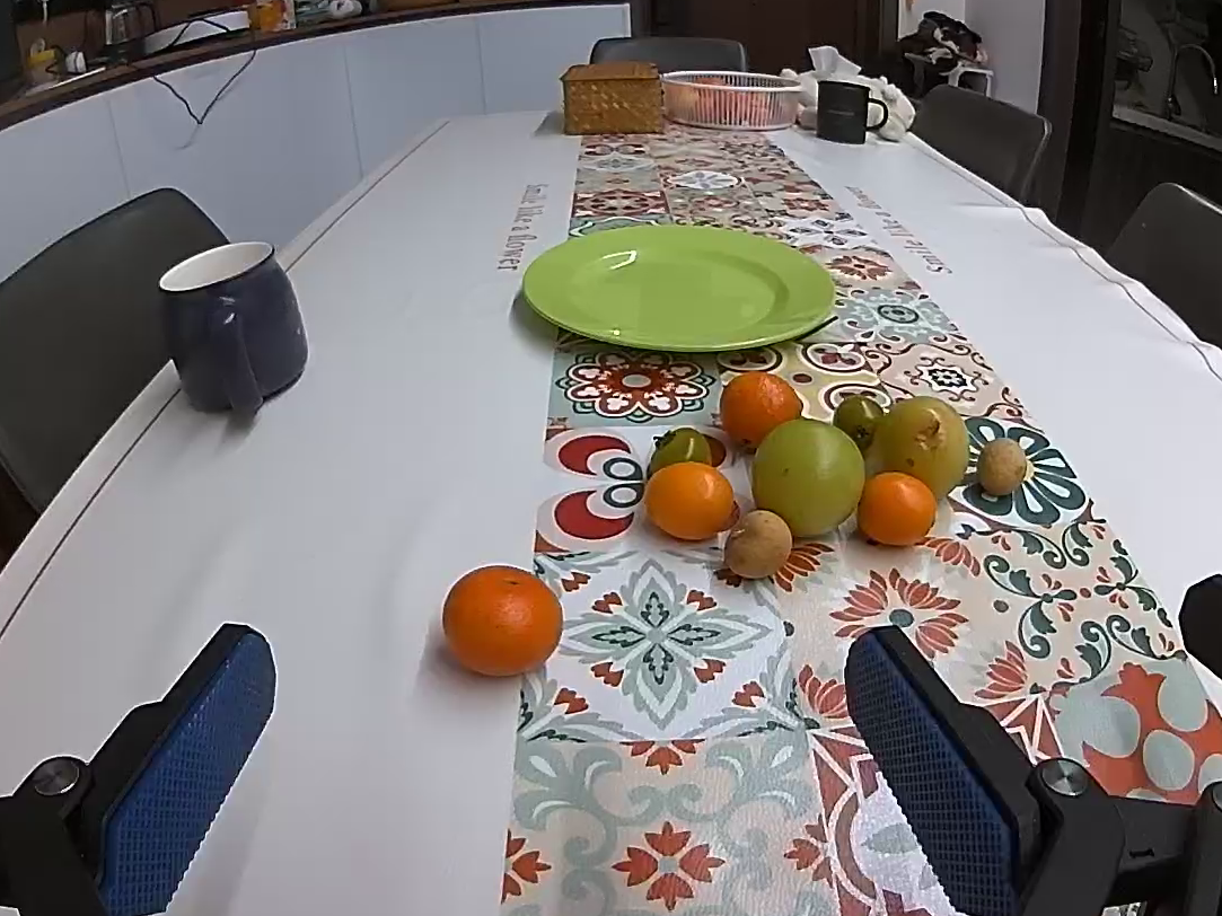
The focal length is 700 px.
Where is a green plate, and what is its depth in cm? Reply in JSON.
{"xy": [677, 285], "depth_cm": 49.5}
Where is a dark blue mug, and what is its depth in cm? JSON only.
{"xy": [231, 328], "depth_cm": 34.9}
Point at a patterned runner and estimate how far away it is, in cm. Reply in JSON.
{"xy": [680, 795], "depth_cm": 19.5}
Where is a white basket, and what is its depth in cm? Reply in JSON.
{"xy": [732, 96], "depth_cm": 99.3}
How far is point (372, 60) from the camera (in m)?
1.89
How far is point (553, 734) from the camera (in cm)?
21.8
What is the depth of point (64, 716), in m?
0.22
